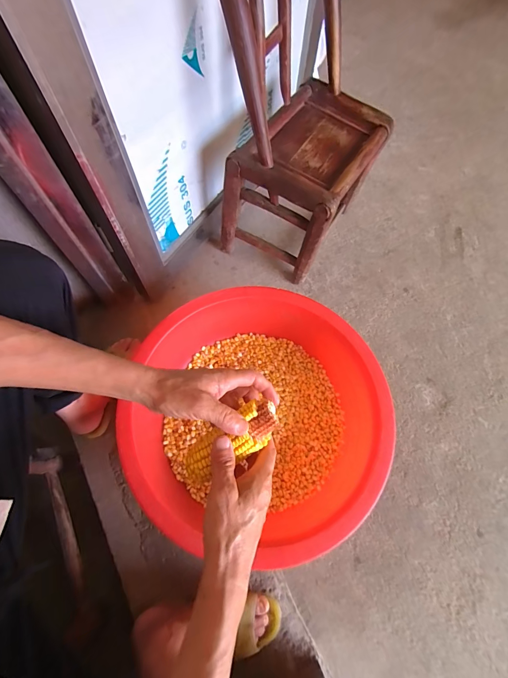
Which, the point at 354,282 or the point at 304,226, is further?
the point at 354,282

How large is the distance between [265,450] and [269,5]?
2.484 feet

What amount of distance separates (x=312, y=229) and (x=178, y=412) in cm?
51.1

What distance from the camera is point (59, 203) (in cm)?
53.5

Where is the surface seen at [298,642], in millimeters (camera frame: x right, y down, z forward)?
(80, 553, 555)

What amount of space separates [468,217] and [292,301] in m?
0.738

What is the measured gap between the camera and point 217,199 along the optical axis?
0.850m

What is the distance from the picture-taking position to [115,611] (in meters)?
0.624

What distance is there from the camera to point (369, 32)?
1386 mm

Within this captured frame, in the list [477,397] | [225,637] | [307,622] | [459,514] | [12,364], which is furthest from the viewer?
[477,397]

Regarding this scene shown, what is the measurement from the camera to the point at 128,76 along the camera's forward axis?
0.459 metres

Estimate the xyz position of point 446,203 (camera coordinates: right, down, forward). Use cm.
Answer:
(63.6, -44.7, 100.6)

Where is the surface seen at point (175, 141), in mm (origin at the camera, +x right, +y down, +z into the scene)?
(-157, -393, 606)

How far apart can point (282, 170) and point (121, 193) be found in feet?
1.045

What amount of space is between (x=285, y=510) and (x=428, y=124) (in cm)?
143.3

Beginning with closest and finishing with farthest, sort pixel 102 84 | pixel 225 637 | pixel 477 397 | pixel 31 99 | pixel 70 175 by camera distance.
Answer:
1. pixel 225 637
2. pixel 31 99
3. pixel 102 84
4. pixel 70 175
5. pixel 477 397

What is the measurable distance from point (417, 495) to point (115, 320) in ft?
2.757

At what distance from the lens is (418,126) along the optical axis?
116.8cm

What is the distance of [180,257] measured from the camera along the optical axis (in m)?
0.828

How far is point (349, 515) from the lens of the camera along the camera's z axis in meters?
0.517

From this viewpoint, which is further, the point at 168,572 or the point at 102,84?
the point at 168,572

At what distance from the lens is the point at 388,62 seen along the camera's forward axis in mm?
1301

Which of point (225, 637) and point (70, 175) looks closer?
point (225, 637)
